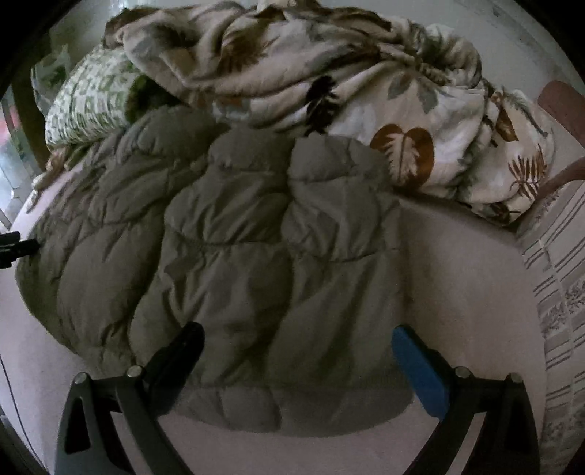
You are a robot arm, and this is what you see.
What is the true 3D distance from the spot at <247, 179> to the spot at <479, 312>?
36.2 centimeters
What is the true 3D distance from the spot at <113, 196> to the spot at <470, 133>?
48.1 centimeters
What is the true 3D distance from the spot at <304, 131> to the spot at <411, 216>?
22.4 centimeters
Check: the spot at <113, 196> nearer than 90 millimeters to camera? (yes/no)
No
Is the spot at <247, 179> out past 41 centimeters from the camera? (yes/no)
No
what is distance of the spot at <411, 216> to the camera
34.2 centimeters
